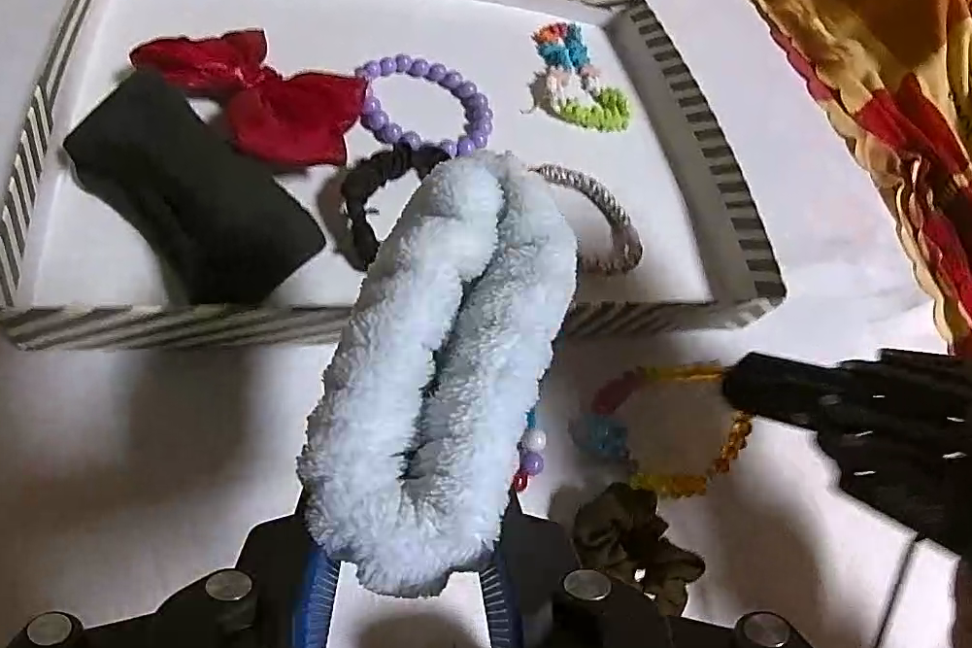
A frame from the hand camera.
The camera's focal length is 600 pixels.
If you measured from the camera, would the striped tray at pixel (731, 248) or the fluffy scrunchie at pixel (440, 361) be closer?
a: the striped tray
b: the fluffy scrunchie
-> b
How distant is the brown scrunchie at pixel (618, 532) from the striped tray at pixel (731, 248)?
a: 23.3 cm
b: 47.0 cm
c: 33.1 cm
d: 16.4 cm
-> d
Quick check: width of the fluffy scrunchie at pixel (440, 361)?
a: 2.1 cm
b: 3.3 cm
c: 1.3 cm
-> b
